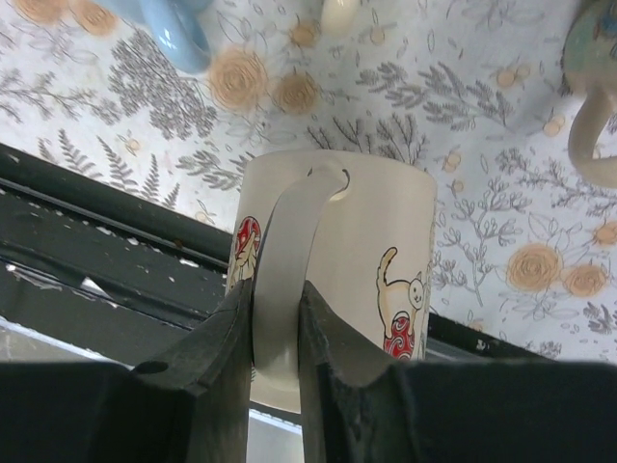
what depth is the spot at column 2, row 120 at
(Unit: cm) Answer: Around 29.8 cm
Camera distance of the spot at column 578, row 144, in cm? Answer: Around 22.4 cm
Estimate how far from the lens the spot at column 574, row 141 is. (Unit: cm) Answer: Around 22.5 cm
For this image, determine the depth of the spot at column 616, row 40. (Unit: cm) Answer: Around 22.5 cm
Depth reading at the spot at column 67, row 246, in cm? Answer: Around 33.0 cm
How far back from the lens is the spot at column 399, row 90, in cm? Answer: Around 28.8 cm
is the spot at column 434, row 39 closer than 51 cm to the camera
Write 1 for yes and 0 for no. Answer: 1
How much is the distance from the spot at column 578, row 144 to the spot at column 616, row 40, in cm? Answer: Around 5.6 cm
